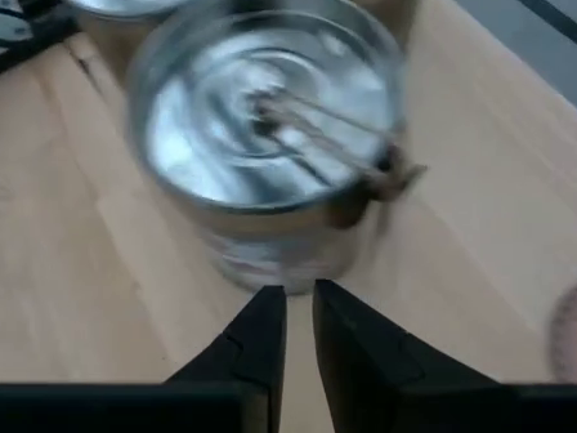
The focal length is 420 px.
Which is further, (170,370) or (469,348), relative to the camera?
(170,370)

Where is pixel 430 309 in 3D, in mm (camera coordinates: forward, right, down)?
(173, 58, 38)

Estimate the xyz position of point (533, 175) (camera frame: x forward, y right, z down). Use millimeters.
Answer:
(195, 110, -18)

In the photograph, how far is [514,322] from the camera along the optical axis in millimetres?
170

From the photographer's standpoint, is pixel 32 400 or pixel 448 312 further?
pixel 448 312

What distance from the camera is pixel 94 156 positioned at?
0.387m

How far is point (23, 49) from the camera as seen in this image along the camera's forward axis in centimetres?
43.2

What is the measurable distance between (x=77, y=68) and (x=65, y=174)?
0.428ft

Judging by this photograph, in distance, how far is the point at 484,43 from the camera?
0.225 m

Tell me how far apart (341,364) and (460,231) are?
0.417 ft

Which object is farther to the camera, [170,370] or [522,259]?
[170,370]

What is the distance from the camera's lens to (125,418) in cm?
3.3

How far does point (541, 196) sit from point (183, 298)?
253 mm

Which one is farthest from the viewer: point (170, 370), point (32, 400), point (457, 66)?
point (170, 370)

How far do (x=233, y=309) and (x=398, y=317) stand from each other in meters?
0.180

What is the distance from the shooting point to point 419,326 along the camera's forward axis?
17.1 centimetres

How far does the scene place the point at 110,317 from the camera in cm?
32.6

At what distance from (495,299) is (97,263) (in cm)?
30.2

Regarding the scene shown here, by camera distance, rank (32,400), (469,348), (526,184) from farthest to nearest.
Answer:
1. (526,184)
2. (469,348)
3. (32,400)

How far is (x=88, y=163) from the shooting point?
38.4cm

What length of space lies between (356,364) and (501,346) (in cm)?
12.2

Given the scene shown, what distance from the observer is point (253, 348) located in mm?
66

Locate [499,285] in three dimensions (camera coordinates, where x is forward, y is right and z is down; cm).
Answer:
(17.6, 8.6, 2.8)
